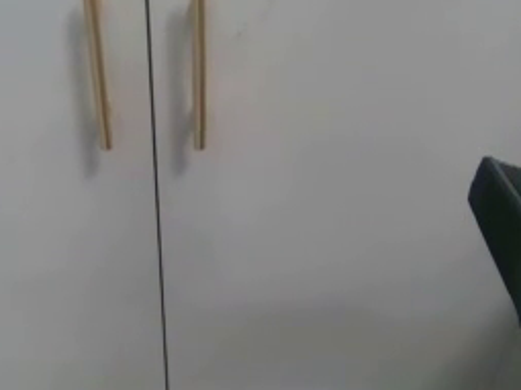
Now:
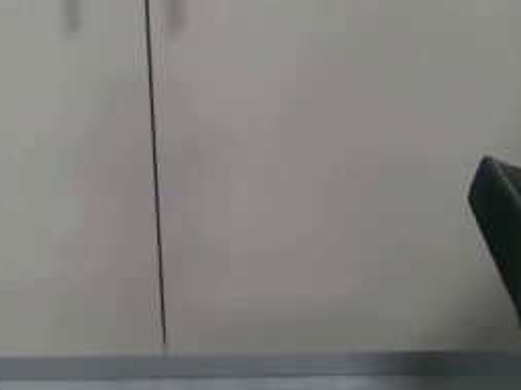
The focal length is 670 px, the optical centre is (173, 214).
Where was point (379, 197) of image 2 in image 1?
[358, 300]
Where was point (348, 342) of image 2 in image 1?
out of view
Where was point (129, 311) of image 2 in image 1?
out of view
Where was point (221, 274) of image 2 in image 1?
[219, 361]
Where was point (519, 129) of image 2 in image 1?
[480, 247]
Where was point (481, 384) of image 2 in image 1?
out of view
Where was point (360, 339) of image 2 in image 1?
out of view
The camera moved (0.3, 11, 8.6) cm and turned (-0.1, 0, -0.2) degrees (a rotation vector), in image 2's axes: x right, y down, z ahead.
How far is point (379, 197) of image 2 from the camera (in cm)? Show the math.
Same point in image 1: (358, 300)
Lens distortion: small
Corrected for the turn = (358, 300) rotated by (0.1, 0, 0.2) degrees = (358, 299)
Parallax in y = 299 − 197 = 102 px
Pixels from centre = 299 − 214 = 85 px
Depth = (focal length × move down − pixels from centre × move ahead) ÷ parallax = (670 × 11 − 85 × 8.6) ÷ 102 = (7370 − 731) ÷ 102 = 6639 ÷ 102 = 65.1 cm
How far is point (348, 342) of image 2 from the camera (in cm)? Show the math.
Same point in image 1: out of view, so can't triangulate
Depth ≈ 77.5 cm
